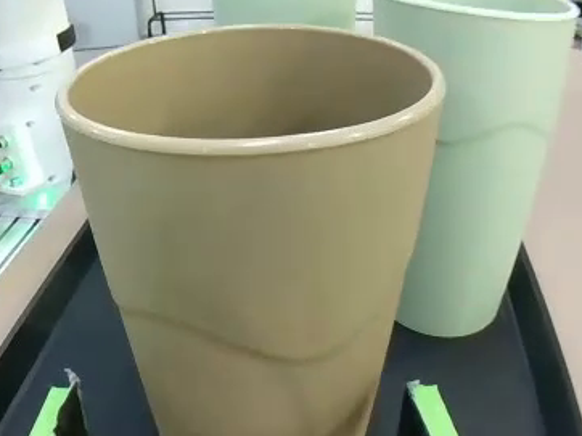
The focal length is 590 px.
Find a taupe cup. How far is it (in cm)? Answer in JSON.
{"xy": [253, 160], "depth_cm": 9.4}
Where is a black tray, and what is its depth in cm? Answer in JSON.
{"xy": [504, 378], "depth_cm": 24.3}
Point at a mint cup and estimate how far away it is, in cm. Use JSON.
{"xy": [500, 39], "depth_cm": 17.7}
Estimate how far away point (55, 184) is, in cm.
70.4
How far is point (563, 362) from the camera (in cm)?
23.0
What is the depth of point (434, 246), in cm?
24.1
